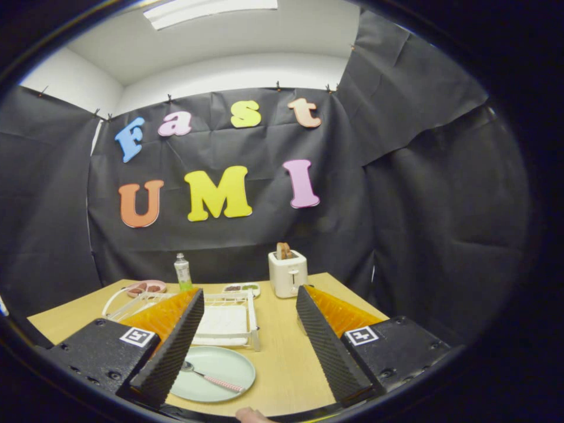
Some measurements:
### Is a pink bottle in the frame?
no

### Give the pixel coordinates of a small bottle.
183,271

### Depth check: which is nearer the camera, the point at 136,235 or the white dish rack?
Weighing the point at 136,235 against the white dish rack for camera distance, the nearer is the white dish rack.

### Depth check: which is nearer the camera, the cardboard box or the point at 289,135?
I don't see any cardboard box in this image.

